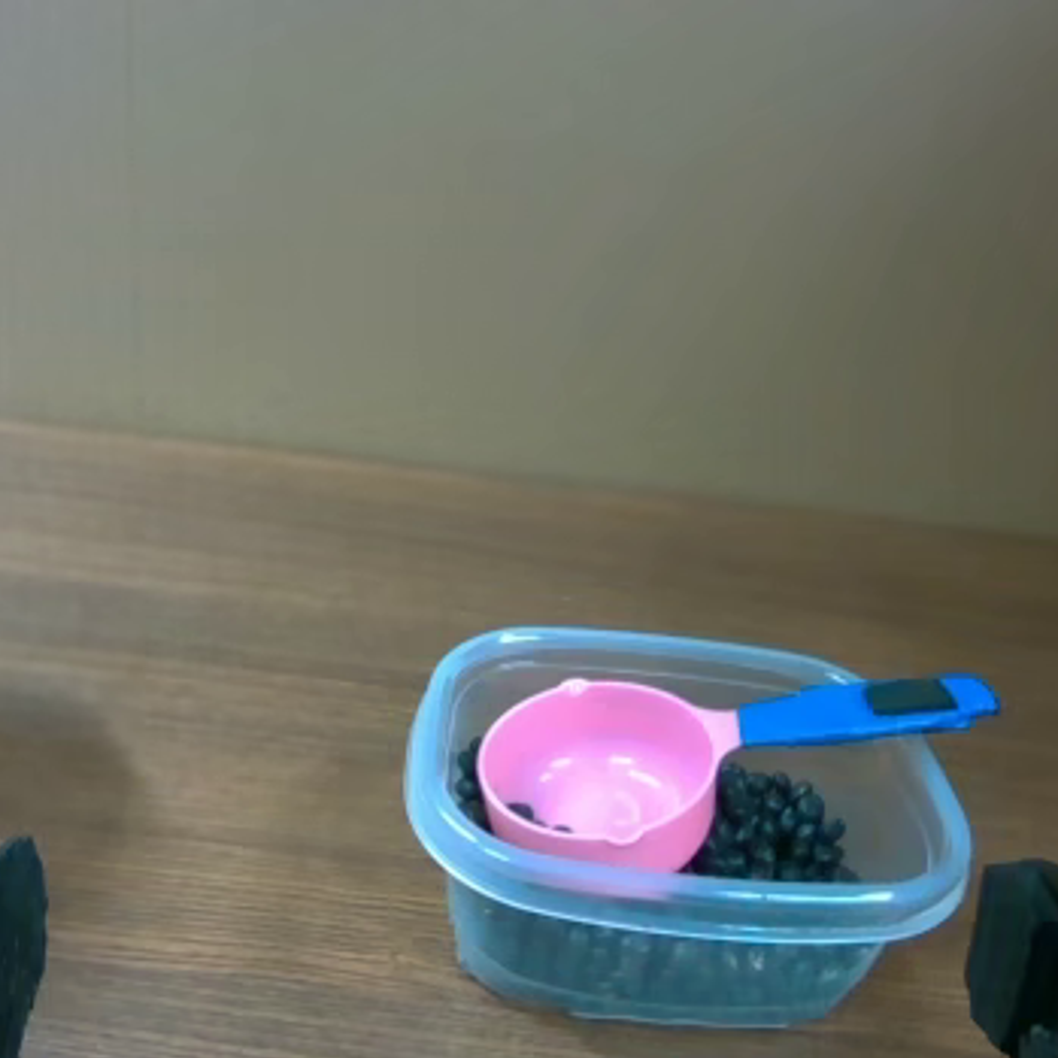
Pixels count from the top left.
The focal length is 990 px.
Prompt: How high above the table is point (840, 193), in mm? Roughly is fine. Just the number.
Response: 194

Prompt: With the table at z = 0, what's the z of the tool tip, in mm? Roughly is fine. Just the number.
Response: 183

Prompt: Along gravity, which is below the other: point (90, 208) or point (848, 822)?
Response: point (848, 822)

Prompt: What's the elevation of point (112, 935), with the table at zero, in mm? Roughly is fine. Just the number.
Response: 0

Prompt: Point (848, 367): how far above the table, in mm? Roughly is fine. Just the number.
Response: 95

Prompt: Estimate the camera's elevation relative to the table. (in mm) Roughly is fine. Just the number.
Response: 258

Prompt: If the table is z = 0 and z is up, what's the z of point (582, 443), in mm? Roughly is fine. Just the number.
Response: 25

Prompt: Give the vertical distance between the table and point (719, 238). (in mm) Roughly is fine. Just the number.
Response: 161

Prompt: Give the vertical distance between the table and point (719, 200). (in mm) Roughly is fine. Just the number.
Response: 181

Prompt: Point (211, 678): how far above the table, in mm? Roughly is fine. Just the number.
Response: 0

